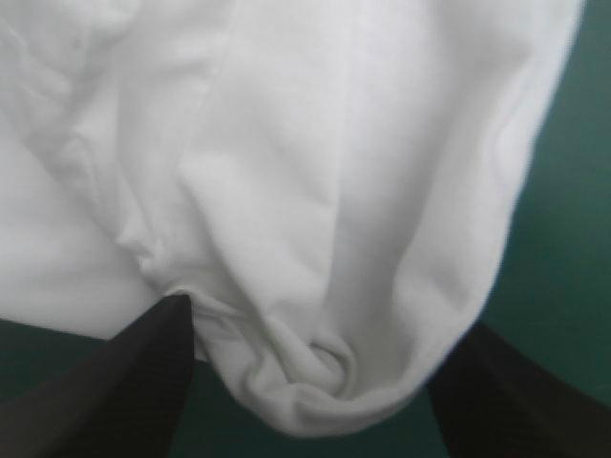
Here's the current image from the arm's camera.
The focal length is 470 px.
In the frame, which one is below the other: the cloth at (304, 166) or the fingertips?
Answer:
the fingertips
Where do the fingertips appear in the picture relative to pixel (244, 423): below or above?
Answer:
above
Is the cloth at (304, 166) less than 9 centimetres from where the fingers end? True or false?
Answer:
true
